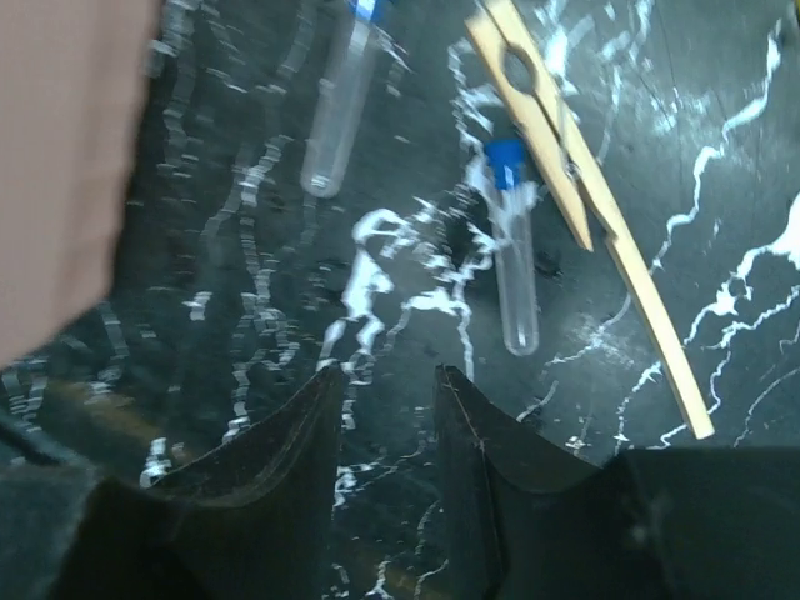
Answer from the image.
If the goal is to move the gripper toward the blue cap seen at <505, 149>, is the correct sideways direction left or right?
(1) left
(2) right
2
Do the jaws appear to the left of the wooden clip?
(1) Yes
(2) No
1
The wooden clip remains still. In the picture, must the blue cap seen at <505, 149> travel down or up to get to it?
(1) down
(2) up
2
